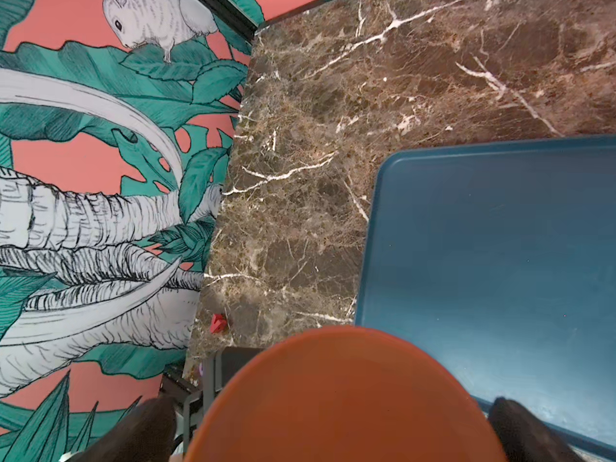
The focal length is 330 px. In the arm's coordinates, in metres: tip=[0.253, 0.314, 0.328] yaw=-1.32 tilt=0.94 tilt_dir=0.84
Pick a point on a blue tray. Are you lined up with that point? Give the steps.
Blue tray: pixel (588, 271)
Spot straight below the gripper: (515, 349)
Offset right in the picture ≈ 0.070 m
Offset up in the picture ≈ 0.070 m
Picture right, in the arm's axes = (cos(yaw), sin(yaw)) = (cos(-1.32), sin(-1.32)) = (0.248, -0.969)
Picture up, in the arm's axes = (-sin(yaw), cos(yaw)) = (0.969, 0.248)
Move = offset right × picture right + offset up × picture up = 0.070 × (0.248, -0.969) + 0.070 × (0.969, 0.248) = (0.085, -0.050) m
Goal = tip + move = (0.253, 0.314) + (0.085, -0.050) = (0.338, 0.264) m
Length of the move = √(0.085² + (-0.050)²) = 0.099 m
Lined up (within 0.02 m)? 0.099 ≥ 0.02, so no
